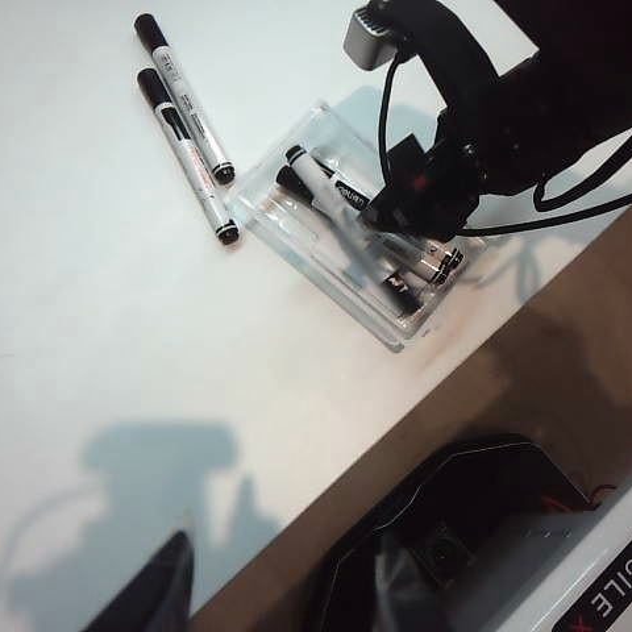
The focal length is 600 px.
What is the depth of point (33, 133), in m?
0.438
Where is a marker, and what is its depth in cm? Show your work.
Position in the image: (150, 84)
Edge pixels: (143, 70), (232, 243)
Span in pixels = √((232 - 143)² + (243 - 70)²) = 195 px
Physical span ≈ 14.7 cm
Depth = focal length × physical span / span in pixels = 600 × 14.7 / 195 = 45.2 cm
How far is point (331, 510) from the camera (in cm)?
110.5
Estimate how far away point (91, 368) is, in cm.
40.4
